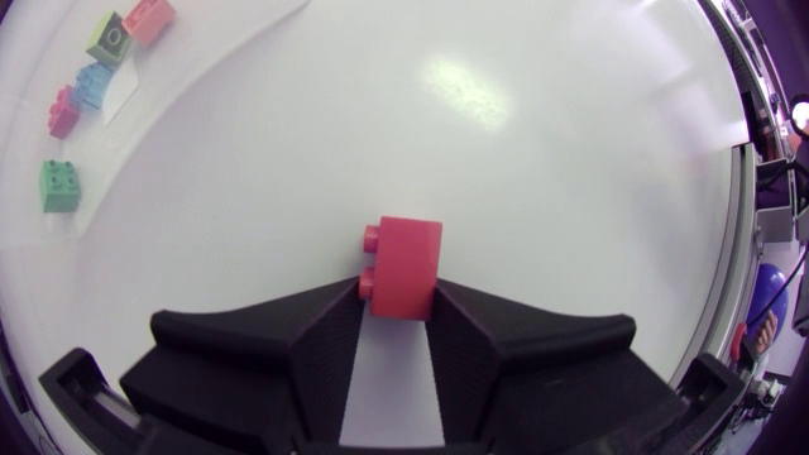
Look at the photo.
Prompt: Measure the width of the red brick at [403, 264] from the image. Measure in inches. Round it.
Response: 1 in.

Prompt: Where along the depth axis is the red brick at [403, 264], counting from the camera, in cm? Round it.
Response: 9 cm.

